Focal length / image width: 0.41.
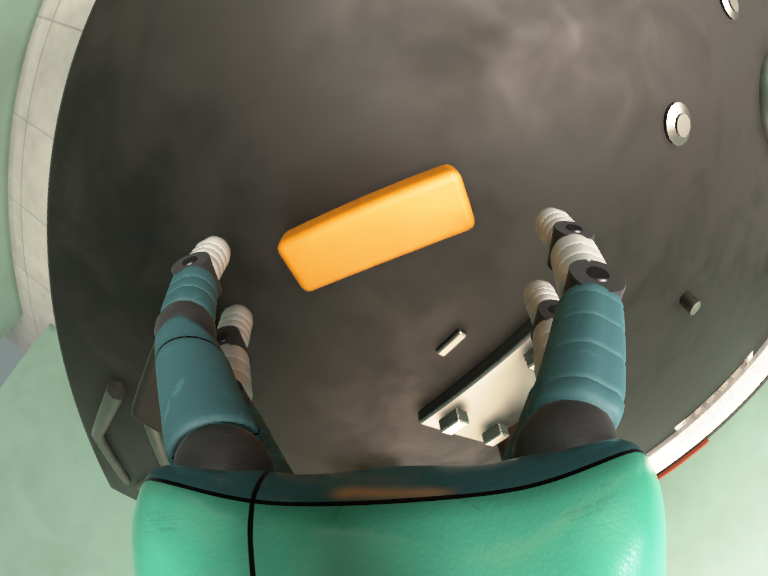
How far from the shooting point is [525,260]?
0.179 m

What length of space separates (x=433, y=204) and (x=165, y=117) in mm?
146

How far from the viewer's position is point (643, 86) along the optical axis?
11.3 centimetres

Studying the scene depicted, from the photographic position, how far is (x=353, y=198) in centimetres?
15.5

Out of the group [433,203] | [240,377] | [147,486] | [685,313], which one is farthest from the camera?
[685,313]

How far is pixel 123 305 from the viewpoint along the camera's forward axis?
0.609 feet

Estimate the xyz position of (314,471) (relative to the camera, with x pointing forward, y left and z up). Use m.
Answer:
(0.331, 0.083, -0.220)

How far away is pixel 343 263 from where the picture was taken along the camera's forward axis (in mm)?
153

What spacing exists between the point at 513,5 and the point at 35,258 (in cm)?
208.4

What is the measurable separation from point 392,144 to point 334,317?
109 millimetres

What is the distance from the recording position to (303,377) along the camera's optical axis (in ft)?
0.751

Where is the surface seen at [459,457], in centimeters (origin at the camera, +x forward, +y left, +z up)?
(32.1, -8.7, -19.4)

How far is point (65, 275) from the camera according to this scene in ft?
0.547

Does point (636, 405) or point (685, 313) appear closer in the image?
point (685, 313)

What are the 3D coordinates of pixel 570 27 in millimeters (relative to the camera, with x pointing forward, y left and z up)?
(101, -94, 131)

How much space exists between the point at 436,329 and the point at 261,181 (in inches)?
5.50

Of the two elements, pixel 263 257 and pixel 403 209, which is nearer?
pixel 403 209

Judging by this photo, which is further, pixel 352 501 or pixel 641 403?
pixel 641 403

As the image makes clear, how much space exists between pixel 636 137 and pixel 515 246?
4.23 inches

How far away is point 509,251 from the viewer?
0.573ft

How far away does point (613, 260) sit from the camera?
18.0 cm

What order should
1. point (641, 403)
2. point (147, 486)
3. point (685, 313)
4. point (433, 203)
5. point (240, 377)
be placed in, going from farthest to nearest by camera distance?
point (641, 403) → point (685, 313) → point (433, 203) → point (240, 377) → point (147, 486)

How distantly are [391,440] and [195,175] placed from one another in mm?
278
